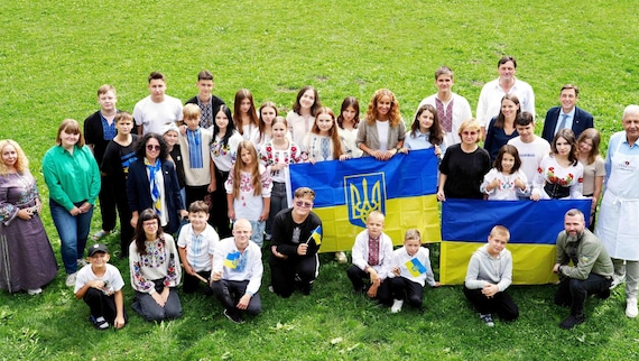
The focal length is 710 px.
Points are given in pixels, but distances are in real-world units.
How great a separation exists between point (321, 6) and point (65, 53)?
26.4 ft

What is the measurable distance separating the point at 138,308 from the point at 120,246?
1.88 m

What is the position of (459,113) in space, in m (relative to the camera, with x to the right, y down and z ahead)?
(2.12, -1.01, 10.80)

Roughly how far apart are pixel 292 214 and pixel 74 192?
10.00 ft

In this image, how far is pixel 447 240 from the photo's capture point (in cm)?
993

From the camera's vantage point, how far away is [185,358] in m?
8.51

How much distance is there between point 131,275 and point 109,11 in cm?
1560

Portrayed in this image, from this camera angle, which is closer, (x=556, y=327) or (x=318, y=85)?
(x=556, y=327)

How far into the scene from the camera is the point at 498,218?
9.74 meters

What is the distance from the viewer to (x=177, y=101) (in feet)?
36.2

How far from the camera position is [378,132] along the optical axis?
406 inches

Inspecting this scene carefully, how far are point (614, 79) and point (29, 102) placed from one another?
1394 cm

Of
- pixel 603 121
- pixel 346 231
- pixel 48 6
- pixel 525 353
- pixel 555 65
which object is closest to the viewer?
pixel 525 353

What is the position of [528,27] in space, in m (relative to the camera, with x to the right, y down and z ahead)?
(6.09, -4.46, 20.71)

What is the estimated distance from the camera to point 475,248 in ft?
32.4

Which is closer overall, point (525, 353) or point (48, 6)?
point (525, 353)

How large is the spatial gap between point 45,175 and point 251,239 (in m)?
2.96

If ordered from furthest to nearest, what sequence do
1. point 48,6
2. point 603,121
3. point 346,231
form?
1. point 48,6
2. point 603,121
3. point 346,231

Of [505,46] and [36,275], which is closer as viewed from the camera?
[36,275]

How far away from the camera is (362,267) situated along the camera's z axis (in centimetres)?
940

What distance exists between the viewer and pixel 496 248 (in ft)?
29.4

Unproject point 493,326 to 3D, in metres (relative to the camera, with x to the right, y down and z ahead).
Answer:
(2.22, 1.86, 9.00)

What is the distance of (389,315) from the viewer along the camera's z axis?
9255 millimetres
